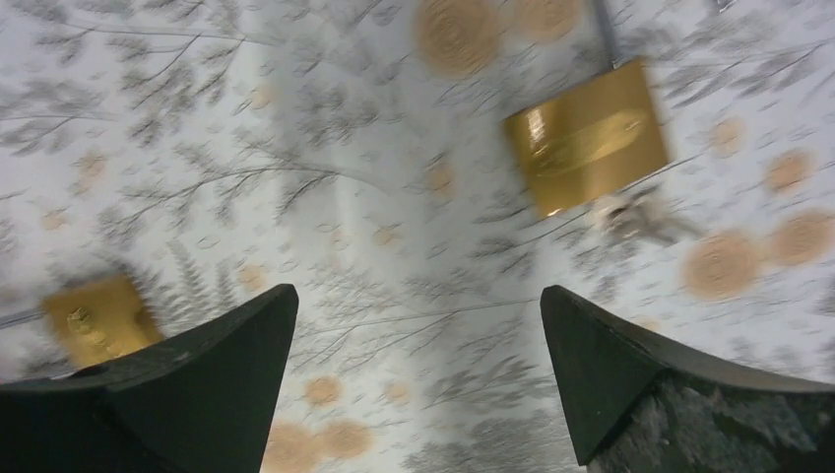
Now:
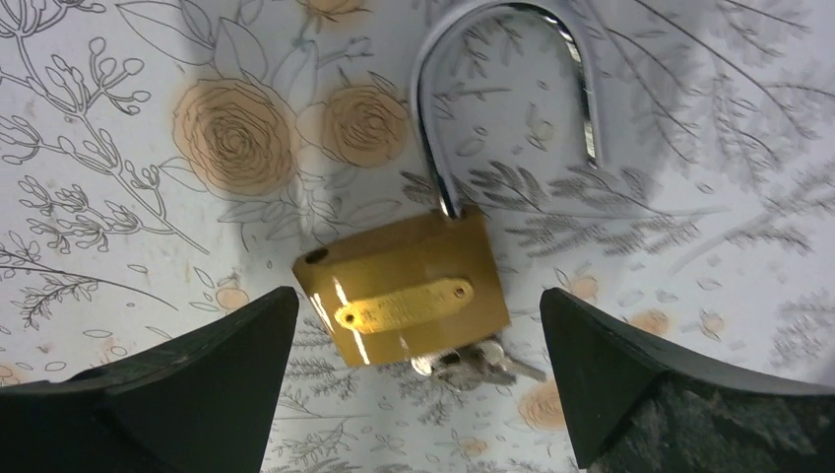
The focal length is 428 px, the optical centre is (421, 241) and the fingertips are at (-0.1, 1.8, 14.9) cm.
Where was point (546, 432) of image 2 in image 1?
[709, 302]
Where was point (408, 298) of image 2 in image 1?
[591, 133]
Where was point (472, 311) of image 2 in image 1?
[637, 151]
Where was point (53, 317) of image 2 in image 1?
[296, 215]
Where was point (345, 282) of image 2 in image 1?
[546, 121]
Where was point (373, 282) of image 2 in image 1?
[568, 120]
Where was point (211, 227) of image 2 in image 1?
[427, 112]
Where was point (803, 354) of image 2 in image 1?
out of view
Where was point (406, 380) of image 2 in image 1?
[576, 252]
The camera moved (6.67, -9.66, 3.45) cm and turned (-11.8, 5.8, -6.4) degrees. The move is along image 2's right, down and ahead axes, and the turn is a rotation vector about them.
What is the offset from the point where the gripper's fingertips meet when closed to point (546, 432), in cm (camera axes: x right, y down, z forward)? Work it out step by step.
In image 1: (709, 302)
Lens distortion: small
Without the rotation = (709, 302) rotated by (11.8, -5.8, 6.4) degrees = (643, 240)
Disparity in y = 240 - 432 = -192 px
Pixels from centre = 240 - 241 = -1 px
Depth = (focal length × move down - pixels from centre × move ahead) / disparity = (428 × (-9.66) - (-1) × 3.45) / (-192) = (-4134.48 - (-3.45)) / (-192) = -4131.03 / (-192) = 21.5 cm
Right of the camera ≈ 6.4 cm
Down from the camera ≈ 9.7 cm
Offset = (right, down, depth) - fingertips = (6.4, 9.7, 21.5) - (-0.1, 1.8, 14.9) = (6.5, 7.9, 6.6) cm
Between the fingers? no
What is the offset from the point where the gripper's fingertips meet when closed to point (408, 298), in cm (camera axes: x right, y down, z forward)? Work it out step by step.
In image 1: (591, 133)
Lens distortion: small
Without the rotation = (591, 133) rotated by (11.8, -5.8, 6.4) degrees = (569, 58)
Disparity in y = 58 - 298 = -240 px
Pixels from centre = 58 - 241 = -183 px
Depth = (focal length × move down - pixels from centre × move ahead) / disparity = (428 × (-9.66) - (-183) × 3.45) / (-240) = (-4134.48 - (-631.35)) / (-240) = -3503.13 / (-240) = 14.6 cm
Right of the camera = (x - centre x) × depth / focal length = (408 - 421) × 14.6 / 428 = -0.4 cm
Down from the camera = (y - centre y) × depth / focal length = (298 - 241) × 14.6 / 428 = 1.9 cm
Offset = (right, down, depth) - fingertips = (-0.4, 1.9, 14.6) - (-0.1, 1.8, 14.9) = (-0.3, 0.1, -0.3) cm
Between the fingers? yes
